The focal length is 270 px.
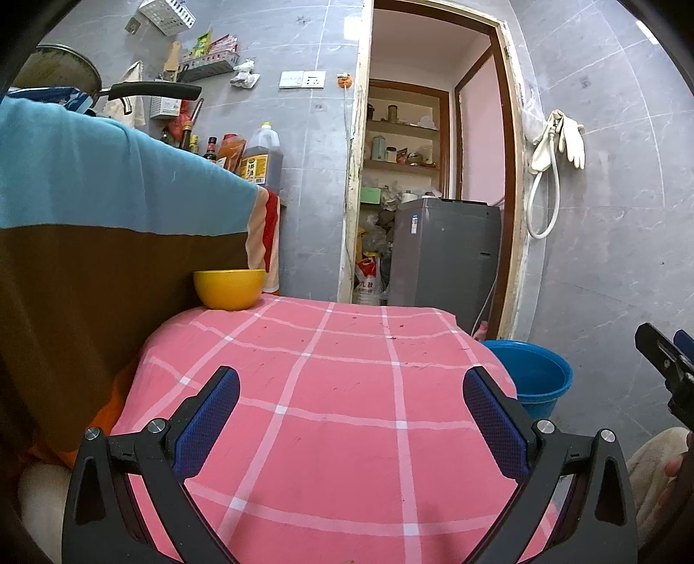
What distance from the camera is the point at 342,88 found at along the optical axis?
774 mm

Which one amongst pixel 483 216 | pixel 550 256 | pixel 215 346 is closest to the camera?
pixel 215 346

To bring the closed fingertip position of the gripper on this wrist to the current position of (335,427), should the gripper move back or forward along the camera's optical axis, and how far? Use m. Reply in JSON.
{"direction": "forward", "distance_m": 0.069}

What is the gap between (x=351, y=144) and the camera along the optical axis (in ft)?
2.73

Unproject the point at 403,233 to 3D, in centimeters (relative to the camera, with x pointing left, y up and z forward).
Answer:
(-32.4, 34.9, 153.0)

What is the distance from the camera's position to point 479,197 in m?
1.58

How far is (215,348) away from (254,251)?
15.83 inches

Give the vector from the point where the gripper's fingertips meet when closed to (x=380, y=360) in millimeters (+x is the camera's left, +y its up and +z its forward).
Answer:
(-38, -46, 179)

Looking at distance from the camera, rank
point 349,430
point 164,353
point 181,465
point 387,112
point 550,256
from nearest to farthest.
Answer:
point 181,465, point 349,430, point 164,353, point 550,256, point 387,112

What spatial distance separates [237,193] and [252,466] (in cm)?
45.8

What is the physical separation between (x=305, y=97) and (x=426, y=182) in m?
1.60

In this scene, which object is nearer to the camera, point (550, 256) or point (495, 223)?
point (550, 256)

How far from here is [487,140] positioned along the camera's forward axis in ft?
4.52

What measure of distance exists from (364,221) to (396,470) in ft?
6.00

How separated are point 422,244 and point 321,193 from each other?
2.035 feet

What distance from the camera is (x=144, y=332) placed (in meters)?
0.28

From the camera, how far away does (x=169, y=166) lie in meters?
0.23

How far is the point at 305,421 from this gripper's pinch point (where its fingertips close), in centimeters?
10.9

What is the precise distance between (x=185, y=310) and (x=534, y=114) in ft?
4.45

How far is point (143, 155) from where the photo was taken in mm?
177

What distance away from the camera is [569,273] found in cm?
75.0

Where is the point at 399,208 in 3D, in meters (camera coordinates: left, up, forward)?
(-0.318, 0.529, 1.591)

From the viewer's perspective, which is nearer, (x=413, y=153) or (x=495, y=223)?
(x=495, y=223)

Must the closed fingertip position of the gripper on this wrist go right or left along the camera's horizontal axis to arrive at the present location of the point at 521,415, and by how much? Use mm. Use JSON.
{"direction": "right", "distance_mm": 60}

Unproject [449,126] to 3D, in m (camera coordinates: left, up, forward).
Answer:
(-0.877, 1.435, 1.865)

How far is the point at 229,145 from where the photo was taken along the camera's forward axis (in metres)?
0.71

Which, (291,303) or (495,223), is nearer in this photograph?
(291,303)
